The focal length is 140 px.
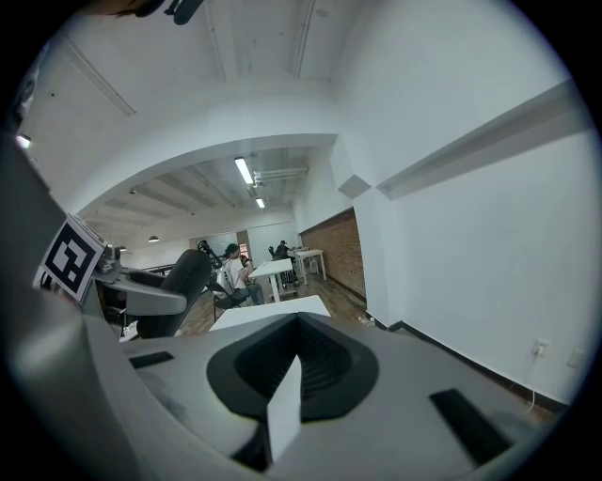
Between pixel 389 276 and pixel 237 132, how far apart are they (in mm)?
1861

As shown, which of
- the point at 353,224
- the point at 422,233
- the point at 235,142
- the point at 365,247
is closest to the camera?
the point at 422,233

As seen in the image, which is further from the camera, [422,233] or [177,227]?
[177,227]

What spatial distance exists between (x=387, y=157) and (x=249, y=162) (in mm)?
2290

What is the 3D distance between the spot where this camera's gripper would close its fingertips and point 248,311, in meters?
0.769

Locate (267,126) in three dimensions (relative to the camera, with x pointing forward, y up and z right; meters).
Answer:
(1.057, 1.023, -0.310)

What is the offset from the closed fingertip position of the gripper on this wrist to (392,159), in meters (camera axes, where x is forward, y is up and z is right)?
(0.740, 0.641, 0.665)

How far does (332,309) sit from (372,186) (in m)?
1.695

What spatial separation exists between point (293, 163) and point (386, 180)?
2.207 meters

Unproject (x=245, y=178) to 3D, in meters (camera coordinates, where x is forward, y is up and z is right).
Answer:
(2.591, 1.239, -1.140)

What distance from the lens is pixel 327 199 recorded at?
2.162 metres

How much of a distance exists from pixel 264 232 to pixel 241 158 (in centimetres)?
268.8

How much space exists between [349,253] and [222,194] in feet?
10.746

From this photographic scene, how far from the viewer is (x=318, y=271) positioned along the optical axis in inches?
143.61

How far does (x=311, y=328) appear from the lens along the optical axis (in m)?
0.080

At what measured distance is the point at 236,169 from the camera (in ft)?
7.765

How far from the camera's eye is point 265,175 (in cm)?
273.3

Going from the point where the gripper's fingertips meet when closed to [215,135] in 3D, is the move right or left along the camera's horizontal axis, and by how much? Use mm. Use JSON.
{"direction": "left", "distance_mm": 774}

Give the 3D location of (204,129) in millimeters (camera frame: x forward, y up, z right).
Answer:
(969, 1040, -913)

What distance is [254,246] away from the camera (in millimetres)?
4365

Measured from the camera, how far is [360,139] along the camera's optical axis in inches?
41.78

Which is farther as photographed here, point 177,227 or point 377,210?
point 177,227

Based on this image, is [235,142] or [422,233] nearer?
[422,233]

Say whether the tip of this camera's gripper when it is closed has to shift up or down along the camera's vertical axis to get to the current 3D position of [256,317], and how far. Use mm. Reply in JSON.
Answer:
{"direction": "down", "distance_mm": 345}

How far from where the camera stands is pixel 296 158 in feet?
8.219

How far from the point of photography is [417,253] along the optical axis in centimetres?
94.1

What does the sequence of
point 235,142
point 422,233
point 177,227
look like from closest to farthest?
point 422,233, point 235,142, point 177,227
